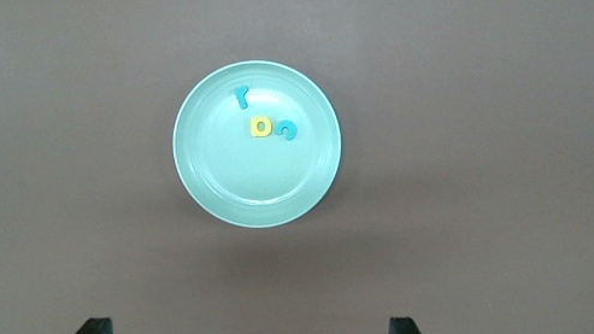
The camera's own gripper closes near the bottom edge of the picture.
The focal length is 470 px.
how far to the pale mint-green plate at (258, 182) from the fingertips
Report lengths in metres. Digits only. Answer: 0.410
